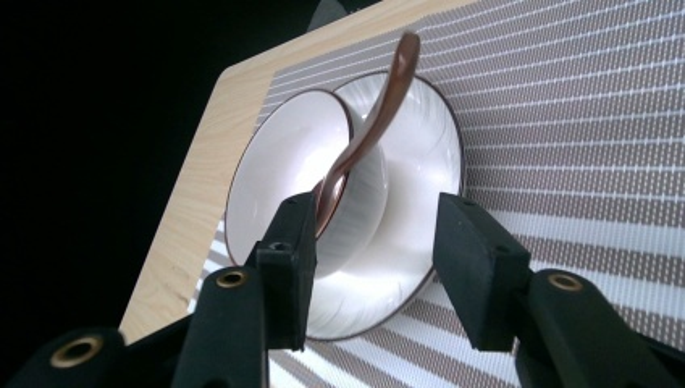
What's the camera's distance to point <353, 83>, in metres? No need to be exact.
Approx. 0.26m
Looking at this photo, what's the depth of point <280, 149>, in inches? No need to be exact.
Approx. 10in
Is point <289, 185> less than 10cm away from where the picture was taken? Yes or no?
No
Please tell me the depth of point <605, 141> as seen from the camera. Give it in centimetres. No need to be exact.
Approx. 16cm
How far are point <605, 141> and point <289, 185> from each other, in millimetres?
Approx. 182mm
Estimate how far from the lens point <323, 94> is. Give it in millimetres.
Approx. 205mm
